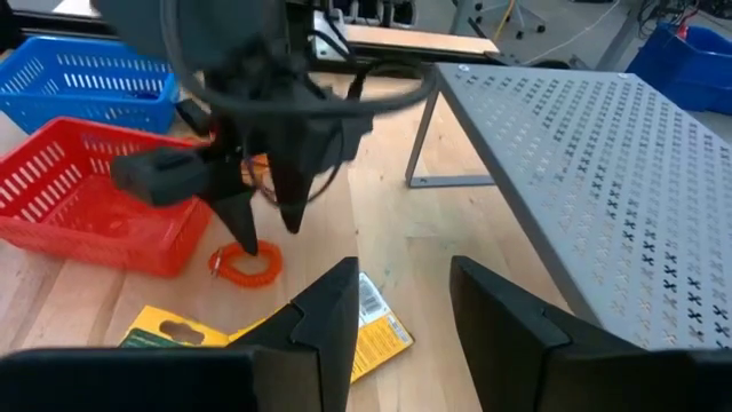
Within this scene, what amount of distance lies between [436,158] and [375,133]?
82 mm

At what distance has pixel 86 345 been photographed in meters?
0.250

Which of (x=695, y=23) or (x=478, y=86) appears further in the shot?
(x=695, y=23)

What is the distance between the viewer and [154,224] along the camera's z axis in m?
0.323

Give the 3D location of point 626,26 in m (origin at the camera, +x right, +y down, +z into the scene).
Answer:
(1.700, -1.192, 2.412)

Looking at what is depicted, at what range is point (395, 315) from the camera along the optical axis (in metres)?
0.288

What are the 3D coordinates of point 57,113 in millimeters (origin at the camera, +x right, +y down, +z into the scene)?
(-293, -89, 346)

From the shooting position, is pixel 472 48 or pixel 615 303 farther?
pixel 472 48

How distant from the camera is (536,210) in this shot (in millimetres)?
206

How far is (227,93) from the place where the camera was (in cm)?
21.6

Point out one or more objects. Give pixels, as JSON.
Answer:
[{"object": "ring", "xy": [247, 263]}]

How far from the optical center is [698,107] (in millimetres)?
2645

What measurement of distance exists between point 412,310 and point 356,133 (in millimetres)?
156

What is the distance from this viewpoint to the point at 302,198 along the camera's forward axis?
30.3 centimetres

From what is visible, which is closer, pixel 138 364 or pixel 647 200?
pixel 138 364

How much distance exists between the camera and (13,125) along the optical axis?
0.381 m

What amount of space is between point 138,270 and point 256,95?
6.85 inches

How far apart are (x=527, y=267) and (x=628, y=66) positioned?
330.9cm
